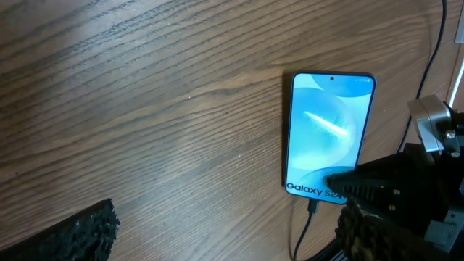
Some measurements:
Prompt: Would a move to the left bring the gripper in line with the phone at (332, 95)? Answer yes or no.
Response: No

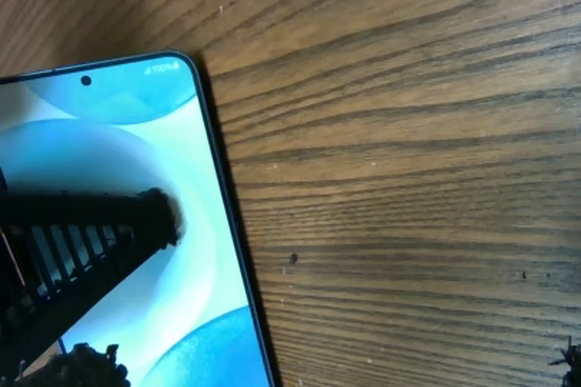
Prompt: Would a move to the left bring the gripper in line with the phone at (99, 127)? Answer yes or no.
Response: Yes

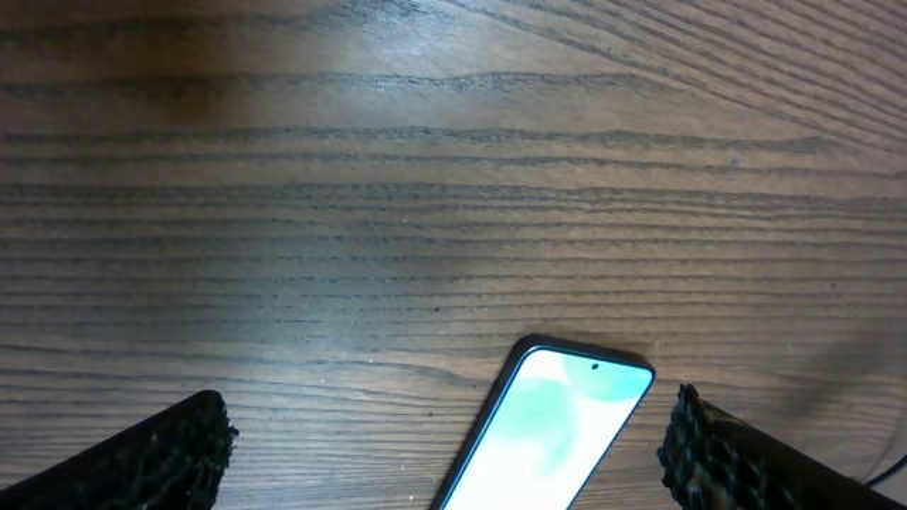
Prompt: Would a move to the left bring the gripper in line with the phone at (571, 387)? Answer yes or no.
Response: No

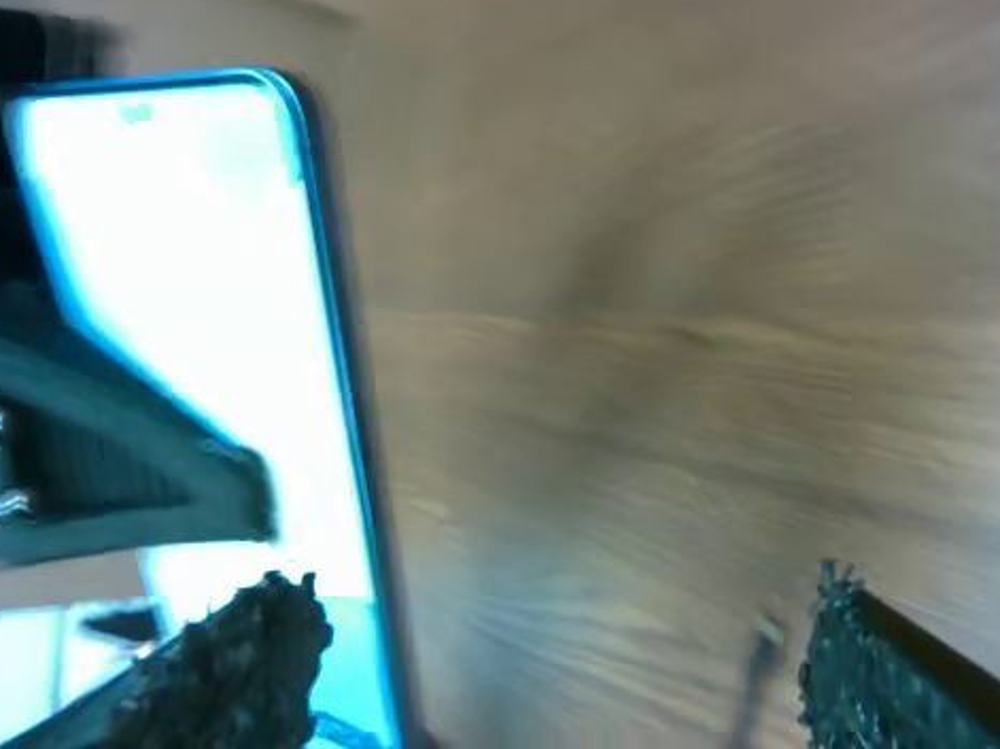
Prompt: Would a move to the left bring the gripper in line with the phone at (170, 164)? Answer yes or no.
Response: Yes

